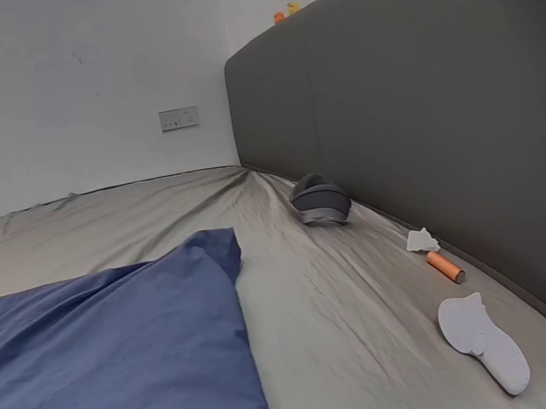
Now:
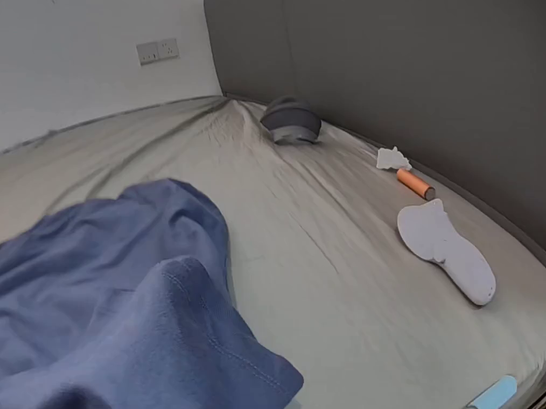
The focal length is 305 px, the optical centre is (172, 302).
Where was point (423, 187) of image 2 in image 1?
[454, 270]
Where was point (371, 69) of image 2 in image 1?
[399, 147]
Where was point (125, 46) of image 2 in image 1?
[148, 112]
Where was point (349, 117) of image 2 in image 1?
[377, 195]
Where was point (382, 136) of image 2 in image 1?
[412, 216]
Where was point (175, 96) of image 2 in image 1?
[195, 165]
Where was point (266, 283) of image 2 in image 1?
[321, 391]
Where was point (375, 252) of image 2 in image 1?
[418, 349]
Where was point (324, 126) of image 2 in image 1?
[353, 205]
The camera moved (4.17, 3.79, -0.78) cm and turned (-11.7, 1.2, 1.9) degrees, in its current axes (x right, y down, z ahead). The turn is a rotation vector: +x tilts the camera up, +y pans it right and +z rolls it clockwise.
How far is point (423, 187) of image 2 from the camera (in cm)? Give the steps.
In image 1: (454, 270)
Lens distortion: too large to triangulate
Estimated depth ≈ 30.3 cm
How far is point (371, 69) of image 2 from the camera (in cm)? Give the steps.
In image 1: (399, 147)
Lens distortion: too large to triangulate
Estimated depth ≈ 34.6 cm
